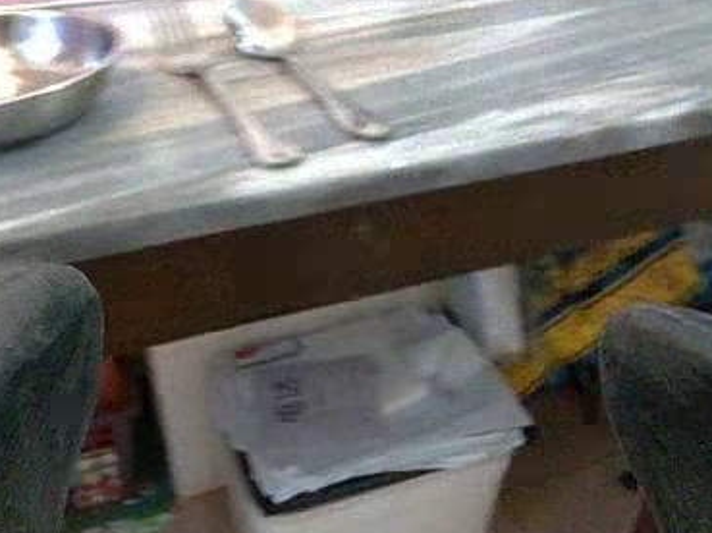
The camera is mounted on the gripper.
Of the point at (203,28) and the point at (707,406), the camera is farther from the point at (203,28).
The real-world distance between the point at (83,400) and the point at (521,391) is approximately 1.024 m.
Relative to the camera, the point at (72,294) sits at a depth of 0.090 m.
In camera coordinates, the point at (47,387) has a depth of 0.079 m.
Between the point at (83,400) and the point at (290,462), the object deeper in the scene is the point at (290,462).
